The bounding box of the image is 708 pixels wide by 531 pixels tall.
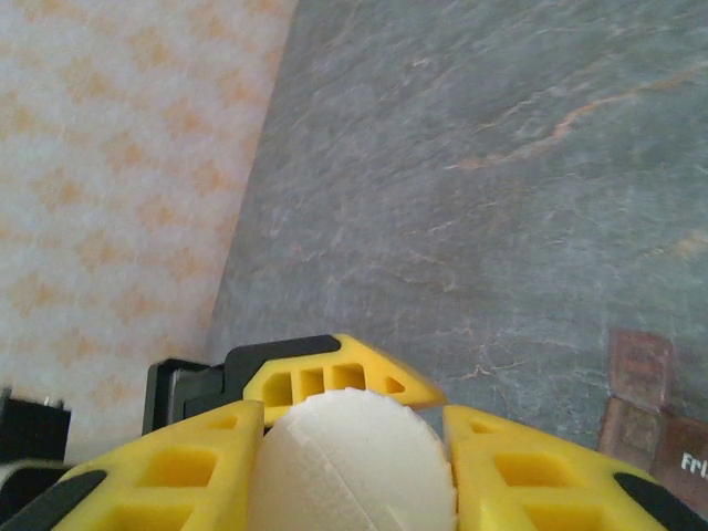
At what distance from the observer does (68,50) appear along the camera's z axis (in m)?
0.526

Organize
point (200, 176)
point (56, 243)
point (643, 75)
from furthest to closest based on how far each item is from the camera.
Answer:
1. point (200, 176)
2. point (56, 243)
3. point (643, 75)

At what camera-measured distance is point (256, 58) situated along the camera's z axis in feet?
2.209

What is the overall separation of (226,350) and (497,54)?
485mm

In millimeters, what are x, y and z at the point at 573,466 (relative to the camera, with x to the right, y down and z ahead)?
(33, 31, 66)

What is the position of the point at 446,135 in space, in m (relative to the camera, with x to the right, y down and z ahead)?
(0.076, -0.109, 0.374)

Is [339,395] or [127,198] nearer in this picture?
[339,395]

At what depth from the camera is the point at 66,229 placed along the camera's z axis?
0.570 metres

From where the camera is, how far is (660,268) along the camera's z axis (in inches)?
9.57

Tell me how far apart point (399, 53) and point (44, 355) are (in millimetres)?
601

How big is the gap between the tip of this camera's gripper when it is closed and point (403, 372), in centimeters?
4.4

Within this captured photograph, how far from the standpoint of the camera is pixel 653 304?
243mm

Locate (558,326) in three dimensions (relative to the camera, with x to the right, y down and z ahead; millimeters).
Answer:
(129, 42, 279)

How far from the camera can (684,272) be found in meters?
0.235

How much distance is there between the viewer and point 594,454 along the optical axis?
0.228 feet

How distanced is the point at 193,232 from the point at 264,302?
0.706 ft

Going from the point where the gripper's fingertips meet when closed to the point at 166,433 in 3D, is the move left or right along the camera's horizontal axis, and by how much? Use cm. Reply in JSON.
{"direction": "left", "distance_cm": 3.4}

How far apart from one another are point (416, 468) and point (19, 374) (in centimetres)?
69.0

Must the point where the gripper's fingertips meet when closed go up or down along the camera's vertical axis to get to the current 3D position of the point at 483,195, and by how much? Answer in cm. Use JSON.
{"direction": "up", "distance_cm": 8.7}

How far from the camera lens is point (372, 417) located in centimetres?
8.2

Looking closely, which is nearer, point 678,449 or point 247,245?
point 678,449

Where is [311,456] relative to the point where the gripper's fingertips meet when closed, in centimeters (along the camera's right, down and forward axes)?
(-0.9, 0.0, -1.5)

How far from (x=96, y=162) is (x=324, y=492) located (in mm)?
630

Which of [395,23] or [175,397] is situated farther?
[395,23]

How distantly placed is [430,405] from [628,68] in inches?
10.37

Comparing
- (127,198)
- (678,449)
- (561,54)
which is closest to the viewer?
(678,449)

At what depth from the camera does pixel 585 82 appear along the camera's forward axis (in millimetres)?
292
